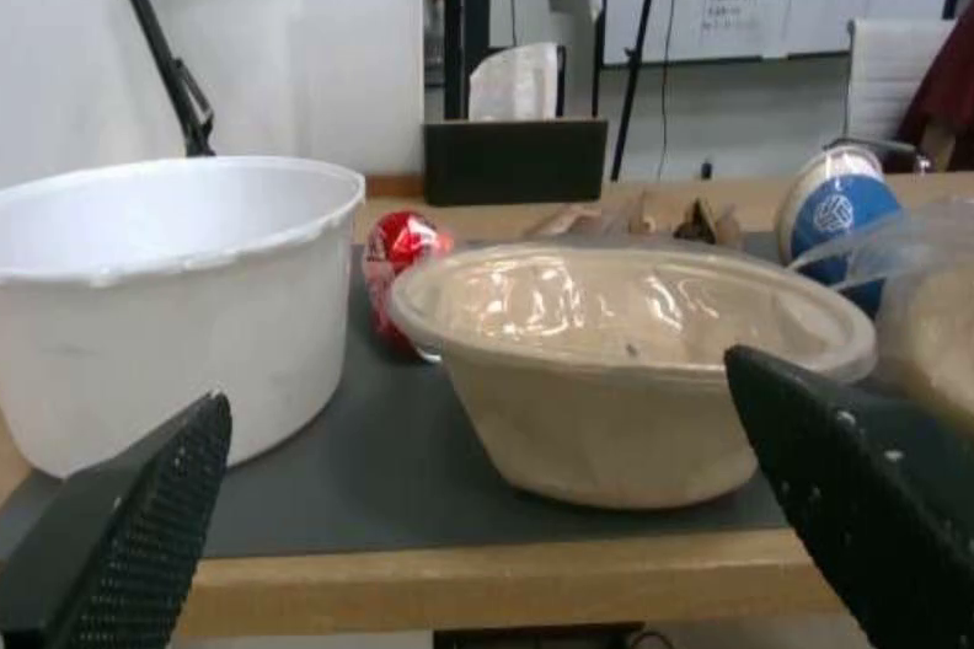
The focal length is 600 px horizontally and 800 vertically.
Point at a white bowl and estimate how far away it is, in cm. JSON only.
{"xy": [590, 427], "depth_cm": 23.3}
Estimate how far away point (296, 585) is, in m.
0.24
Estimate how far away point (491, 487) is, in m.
0.28
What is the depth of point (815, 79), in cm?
287.3
